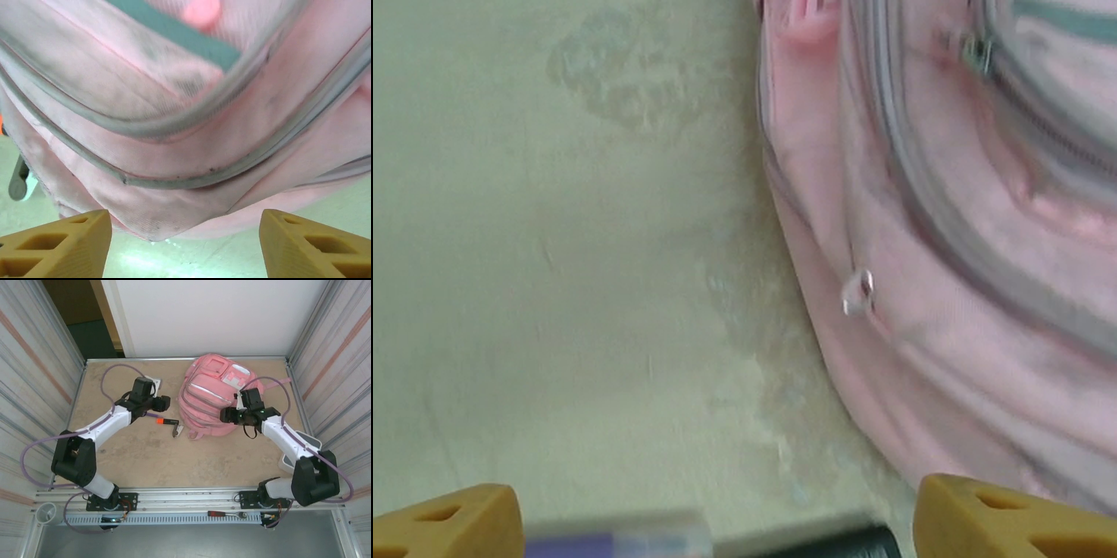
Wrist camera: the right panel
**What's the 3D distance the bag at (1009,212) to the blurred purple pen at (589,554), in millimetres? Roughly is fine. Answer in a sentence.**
The distance from the bag at (1009,212) to the blurred purple pen at (589,554) is 177 millimeters.

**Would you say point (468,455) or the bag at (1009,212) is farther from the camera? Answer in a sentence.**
In terms of distance to the camera, between point (468,455) and the bag at (1009,212) the larger belongs to point (468,455).

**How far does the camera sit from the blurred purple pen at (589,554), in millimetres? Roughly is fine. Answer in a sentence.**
The distance from the camera to the blurred purple pen at (589,554) is 196 millimeters.

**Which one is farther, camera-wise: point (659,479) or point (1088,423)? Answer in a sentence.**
For point (659,479) versus point (1088,423), the deeper object is point (659,479).

